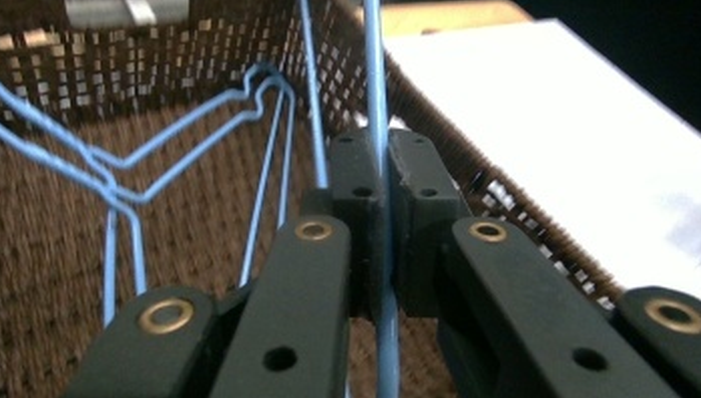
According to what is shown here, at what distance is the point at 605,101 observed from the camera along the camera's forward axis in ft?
1.94

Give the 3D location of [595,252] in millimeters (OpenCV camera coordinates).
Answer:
(222, 48, 394)

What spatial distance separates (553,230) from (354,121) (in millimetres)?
166

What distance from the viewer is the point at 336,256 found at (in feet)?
0.24

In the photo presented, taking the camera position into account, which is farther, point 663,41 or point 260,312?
point 663,41

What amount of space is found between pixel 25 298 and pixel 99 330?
1.74 inches

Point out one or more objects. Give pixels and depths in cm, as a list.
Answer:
- basket [25, 266]: 24.5 cm

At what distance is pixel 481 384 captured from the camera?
7.1 centimetres

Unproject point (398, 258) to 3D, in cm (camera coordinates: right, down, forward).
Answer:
(1.1, 1.3, 9.5)

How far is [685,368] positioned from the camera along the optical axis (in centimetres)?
5.4

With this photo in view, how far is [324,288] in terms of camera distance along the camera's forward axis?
0.07 metres

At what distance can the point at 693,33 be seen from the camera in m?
1.04

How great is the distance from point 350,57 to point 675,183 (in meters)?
0.43

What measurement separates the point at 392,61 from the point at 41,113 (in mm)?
254

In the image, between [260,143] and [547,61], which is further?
[547,61]

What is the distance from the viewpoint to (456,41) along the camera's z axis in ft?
1.92

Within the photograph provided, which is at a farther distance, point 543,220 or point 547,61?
point 547,61

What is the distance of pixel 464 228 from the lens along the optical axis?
81 mm
